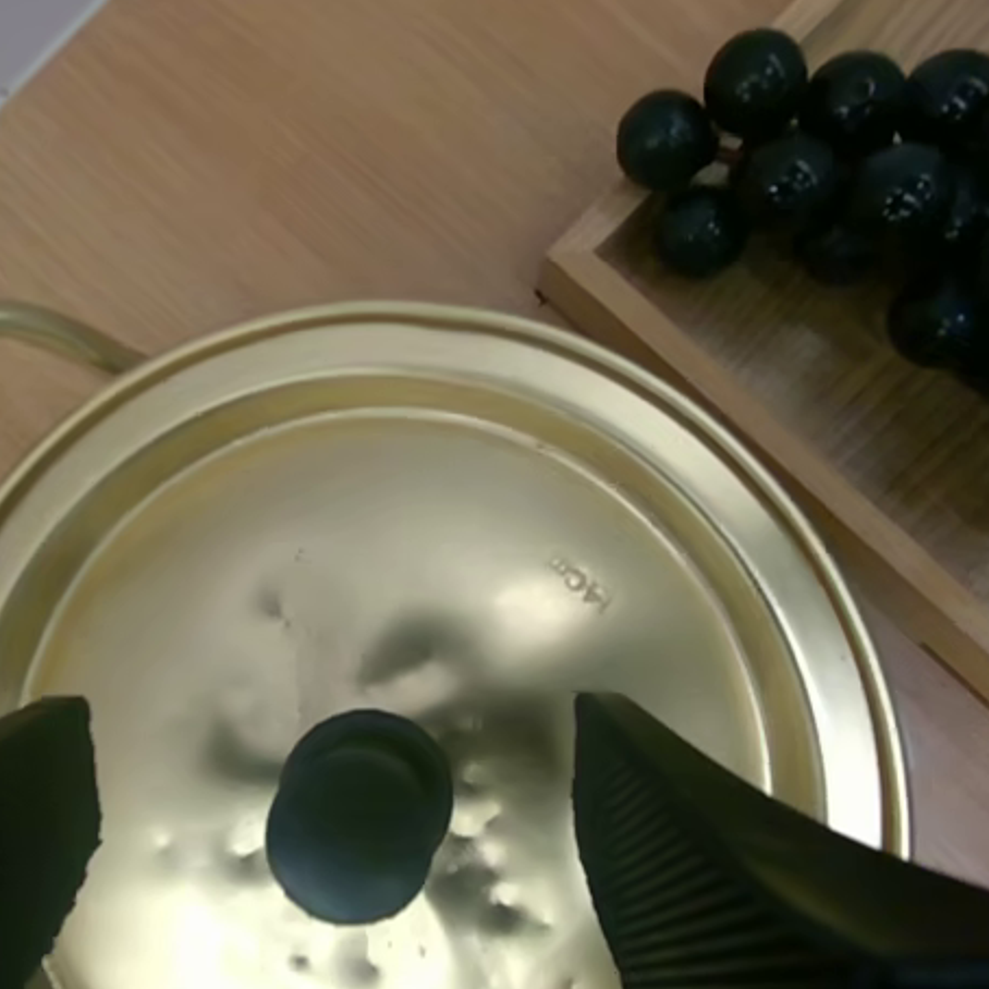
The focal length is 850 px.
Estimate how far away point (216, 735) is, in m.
0.145
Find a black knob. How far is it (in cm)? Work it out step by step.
Pixel: (360, 807)
Edges: (324, 920), (392, 715)
Apparent size = sqrt((392 - 324)^2 + (920 - 715)^2) = 216 px
Physical size ≈ 3.2 cm
Depth = focal length * physical size / apparent size = 850 * 3.2 / 216 = 12.6 cm
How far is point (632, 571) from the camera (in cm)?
14.6
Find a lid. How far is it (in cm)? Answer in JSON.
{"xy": [454, 519], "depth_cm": 14.9}
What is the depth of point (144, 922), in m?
0.145
